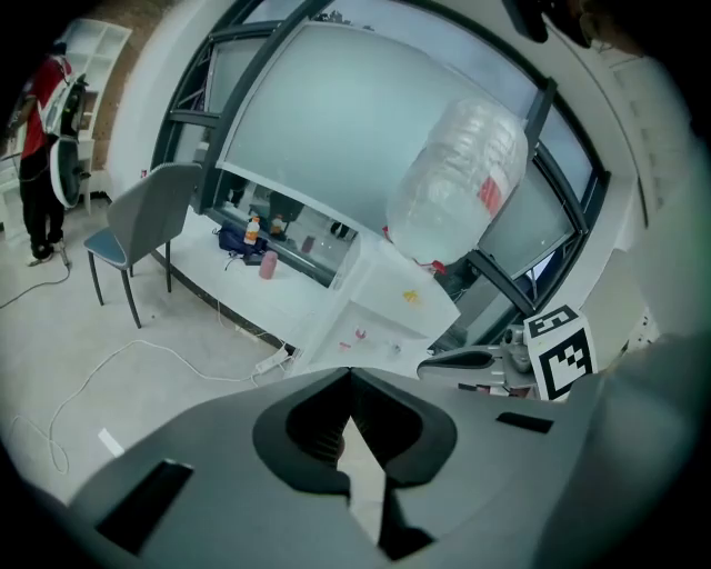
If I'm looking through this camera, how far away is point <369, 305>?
36.2 cm.
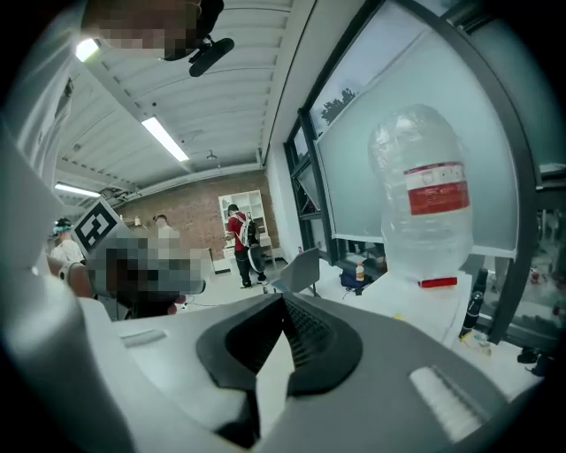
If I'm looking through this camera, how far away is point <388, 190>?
27.2 cm.
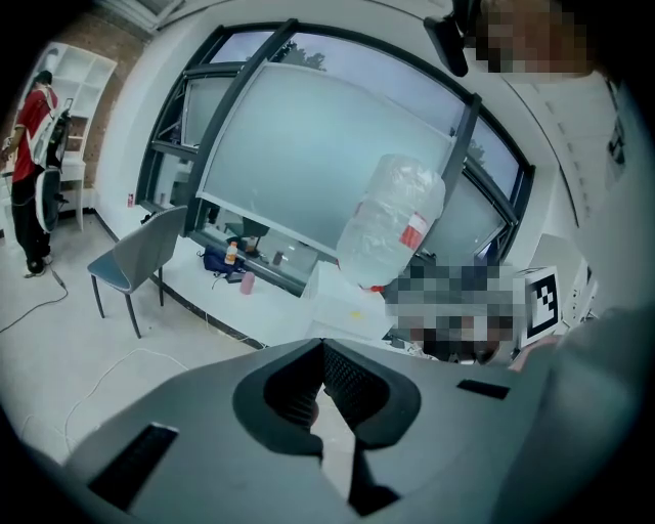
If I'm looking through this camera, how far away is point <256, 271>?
112.6 cm.
